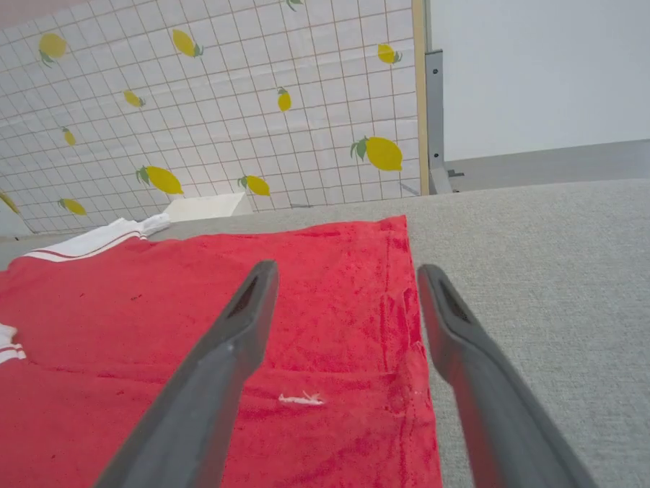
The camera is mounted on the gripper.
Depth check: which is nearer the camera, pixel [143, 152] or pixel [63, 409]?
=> pixel [63, 409]
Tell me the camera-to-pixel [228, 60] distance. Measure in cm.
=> 76.0 centimetres
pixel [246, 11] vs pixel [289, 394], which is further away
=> pixel [246, 11]
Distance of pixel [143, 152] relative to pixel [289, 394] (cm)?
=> 91.5 centimetres
